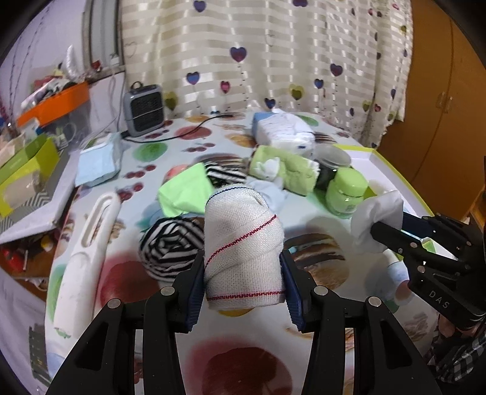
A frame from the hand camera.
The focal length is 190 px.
Which side border of the image, left or right, has less space between it and the white handle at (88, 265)?
a: left
b: right
a: left
Which way should the camera pan to push the white handle further from the centre of the view, right or left?
a: left
b: right
b: right
